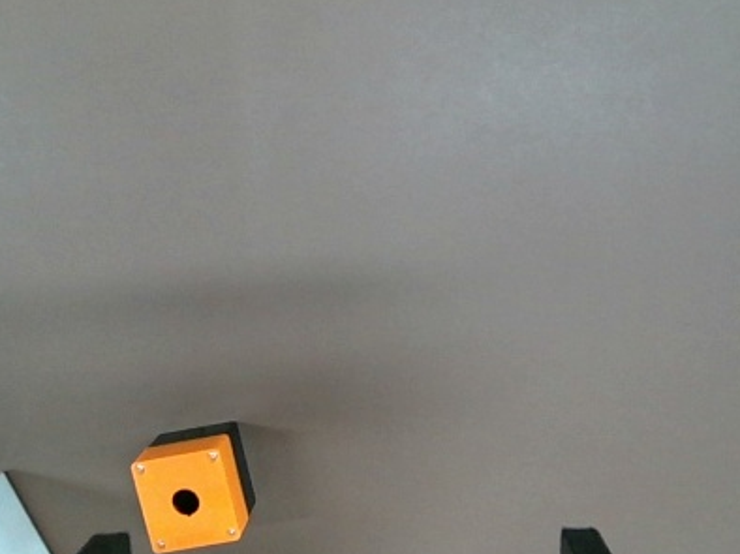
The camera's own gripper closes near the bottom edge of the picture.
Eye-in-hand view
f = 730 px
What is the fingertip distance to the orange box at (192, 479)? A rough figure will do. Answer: 0.44m.
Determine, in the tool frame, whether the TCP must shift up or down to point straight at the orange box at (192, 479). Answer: Down.
